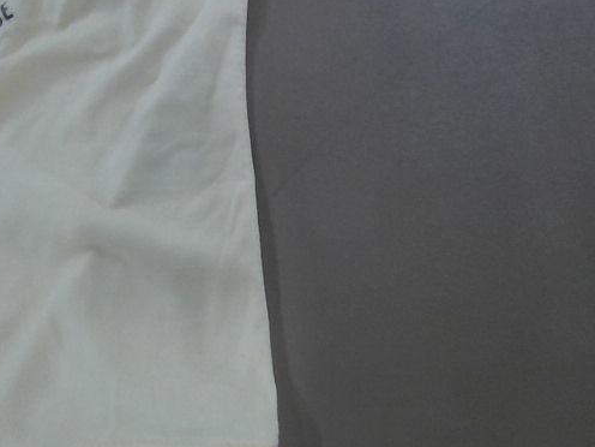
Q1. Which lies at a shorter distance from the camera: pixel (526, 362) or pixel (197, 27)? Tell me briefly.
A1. Pixel (526, 362) sits closer.

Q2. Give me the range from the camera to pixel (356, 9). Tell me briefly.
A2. Its depth is about 26.0 cm.

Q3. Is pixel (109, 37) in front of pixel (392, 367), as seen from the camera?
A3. no

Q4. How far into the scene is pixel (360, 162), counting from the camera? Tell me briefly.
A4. Approximately 24.6 cm.

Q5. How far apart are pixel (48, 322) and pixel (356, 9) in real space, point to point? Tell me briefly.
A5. I'd say 20.1 cm.

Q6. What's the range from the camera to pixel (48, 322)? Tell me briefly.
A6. Somewhere near 25.4 cm.

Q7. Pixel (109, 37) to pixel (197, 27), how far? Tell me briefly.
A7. Roughly 4.4 cm in a straight line.

